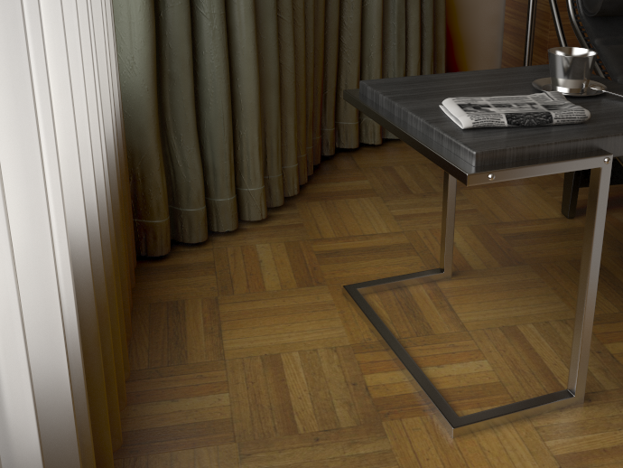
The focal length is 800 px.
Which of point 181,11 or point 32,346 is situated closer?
point 32,346

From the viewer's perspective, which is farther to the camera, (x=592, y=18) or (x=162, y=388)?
(x=592, y=18)

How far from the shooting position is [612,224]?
7.32 feet

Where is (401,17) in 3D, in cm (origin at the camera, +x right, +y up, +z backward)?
(31, 76, -273)

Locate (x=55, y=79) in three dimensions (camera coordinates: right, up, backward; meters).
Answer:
(-0.32, 0.19, -1.00)

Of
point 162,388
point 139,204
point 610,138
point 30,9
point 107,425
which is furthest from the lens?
point 139,204

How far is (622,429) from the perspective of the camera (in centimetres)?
144

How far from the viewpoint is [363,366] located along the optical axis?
5.35 ft

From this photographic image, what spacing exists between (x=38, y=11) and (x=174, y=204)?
1.35 metres

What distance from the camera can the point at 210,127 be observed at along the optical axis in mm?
2064

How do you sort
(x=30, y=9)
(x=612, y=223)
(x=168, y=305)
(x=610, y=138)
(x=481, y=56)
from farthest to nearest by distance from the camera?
1. (x=481, y=56)
2. (x=612, y=223)
3. (x=168, y=305)
4. (x=610, y=138)
5. (x=30, y=9)

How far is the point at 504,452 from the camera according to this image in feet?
4.57

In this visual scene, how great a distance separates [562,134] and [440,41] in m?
1.74

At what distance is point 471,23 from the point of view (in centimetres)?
322

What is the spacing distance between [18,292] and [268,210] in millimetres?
1709

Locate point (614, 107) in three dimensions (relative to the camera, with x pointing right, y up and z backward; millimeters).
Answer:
(575, 239, -1466)

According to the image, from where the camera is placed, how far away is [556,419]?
1466mm

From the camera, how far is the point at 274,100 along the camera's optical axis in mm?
2205

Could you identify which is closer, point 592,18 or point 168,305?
point 168,305

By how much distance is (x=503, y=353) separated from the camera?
1661 millimetres

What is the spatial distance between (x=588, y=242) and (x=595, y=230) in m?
0.03

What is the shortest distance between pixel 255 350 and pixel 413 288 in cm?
43

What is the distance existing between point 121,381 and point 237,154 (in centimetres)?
87
